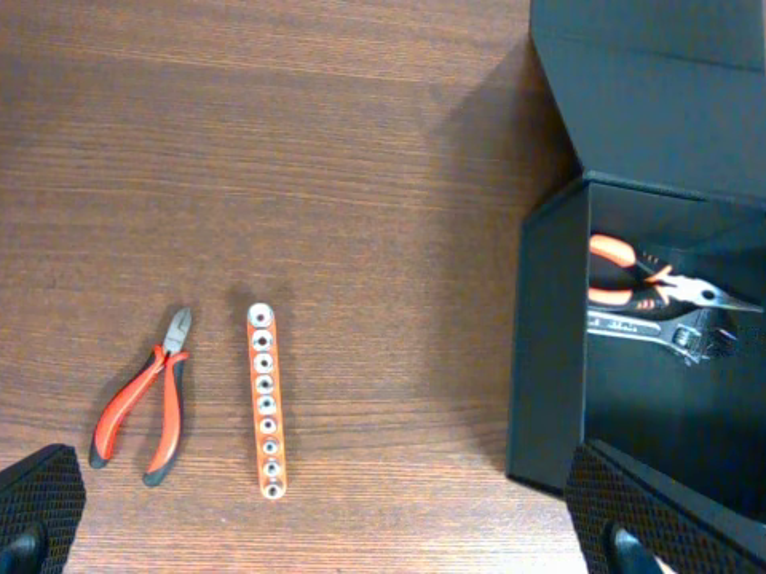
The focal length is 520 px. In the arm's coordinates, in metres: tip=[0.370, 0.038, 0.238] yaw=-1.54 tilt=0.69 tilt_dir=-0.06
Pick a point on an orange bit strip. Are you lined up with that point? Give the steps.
Orange bit strip: at (265, 399)
Spot straight below the gripper: (299, 428)
Error right in the picture ≈ -0.021 m
Error up in the picture ≈ 0.018 m
Picture right, in the arm's axes = (cos(yaw), sin(yaw)) = (cos(-1.54), sin(-1.54)) = (0.031, -1.000)
Picture up, in the arm's axes = (-sin(yaw), cos(yaw)) = (1.000, 0.031)
Move = error right · picture right + error up · picture up = -0.021 · (0.031, -1.000) + 0.018 · (1.000, 0.031) = (0.017, 0.022) m
Target = tip + move = (0.370, 0.038) + (0.017, 0.022) = (0.387, 0.060) m
Distance to move = √(0.017² + 0.022²) = 0.028 m
Lined up (within 0.02 m)? 0.028 ≥ 0.02, so no
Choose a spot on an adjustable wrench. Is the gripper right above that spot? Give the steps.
Adjustable wrench: at (663, 332)
Spot straight below the gripper: (299, 428)
Error right in the picture ≈ 0.254 m
Error up in the picture ≈ 0.066 m
Picture right, in the arm's axes = (cos(yaw), sin(yaw)) = (cos(-1.54), sin(-1.54)) = (0.031, -1.000)
Picture up, in the arm's axes = (-sin(yaw), cos(yaw)) = (1.000, 0.031)
Move = error right · picture right + error up · picture up = 0.254 · (0.031, -1.000) + 0.066 · (1.000, 0.031) = (0.074, -0.252) m
Target = tip + move = (0.370, 0.038) + (0.074, -0.252) = (0.444, -0.214) m
Distance to move = √(0.074² + (-0.252)²) = 0.263 m
Lined up (within 0.02 m)? 0.263 ≥ 0.02, so no
